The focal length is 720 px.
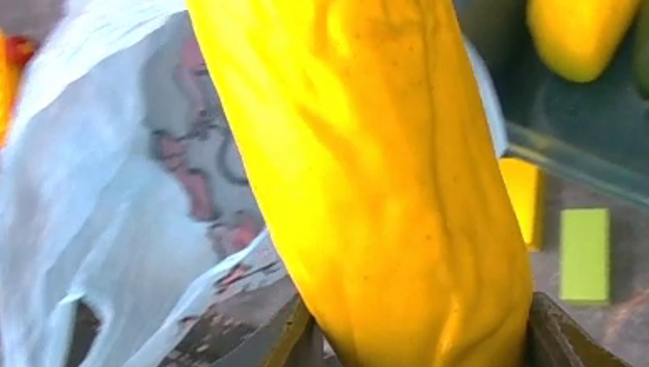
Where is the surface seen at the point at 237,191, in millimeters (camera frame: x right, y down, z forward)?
(-58, 6, 520)

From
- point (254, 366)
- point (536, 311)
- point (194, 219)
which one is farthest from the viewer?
point (194, 219)

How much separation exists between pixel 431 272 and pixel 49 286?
0.344 meters

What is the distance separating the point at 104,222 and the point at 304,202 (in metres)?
0.352

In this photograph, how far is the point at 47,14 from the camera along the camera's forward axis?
68.6 centimetres

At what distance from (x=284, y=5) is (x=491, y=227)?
0.050 m

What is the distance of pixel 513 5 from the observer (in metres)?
0.410

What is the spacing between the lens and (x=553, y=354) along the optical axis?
108mm

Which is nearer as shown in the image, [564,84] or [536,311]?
[536,311]

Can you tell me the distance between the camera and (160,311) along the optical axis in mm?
418

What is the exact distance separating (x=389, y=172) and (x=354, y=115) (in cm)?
1.0

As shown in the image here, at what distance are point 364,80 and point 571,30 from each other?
0.301 meters

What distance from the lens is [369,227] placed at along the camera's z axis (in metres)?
0.115

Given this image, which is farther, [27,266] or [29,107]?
[27,266]

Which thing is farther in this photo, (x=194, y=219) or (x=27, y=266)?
(x=194, y=219)

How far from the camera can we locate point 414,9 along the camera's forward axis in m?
0.119

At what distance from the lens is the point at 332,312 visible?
0.121 meters

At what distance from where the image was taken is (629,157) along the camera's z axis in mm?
385

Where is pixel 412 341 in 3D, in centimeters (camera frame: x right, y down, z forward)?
(1.5, 2.6, 11.8)

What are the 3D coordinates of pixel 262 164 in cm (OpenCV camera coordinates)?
(-0.9, -0.3, 12.0)

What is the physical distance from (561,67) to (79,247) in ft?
0.954

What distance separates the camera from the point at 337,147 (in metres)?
0.115

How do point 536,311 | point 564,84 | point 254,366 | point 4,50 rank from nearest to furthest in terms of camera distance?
point 254,366, point 536,311, point 564,84, point 4,50
